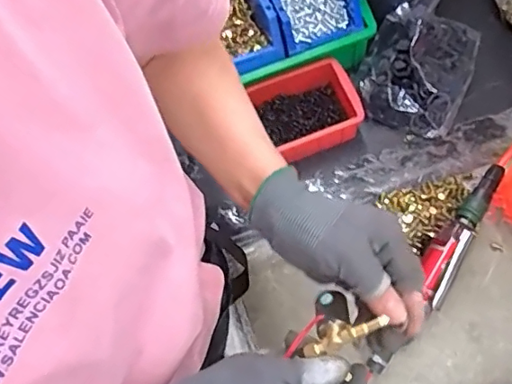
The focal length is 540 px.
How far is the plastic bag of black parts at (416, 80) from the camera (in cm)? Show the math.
Edges: (438, 16), (390, 128)
Physical size ≈ 15.5 cm
Size in the image = √((438 − 390)² + (128 − 16)²) = 122 px
Distance = focal length × physical size / size in the image = 540 × 15.5 / 122 = 68.6 cm
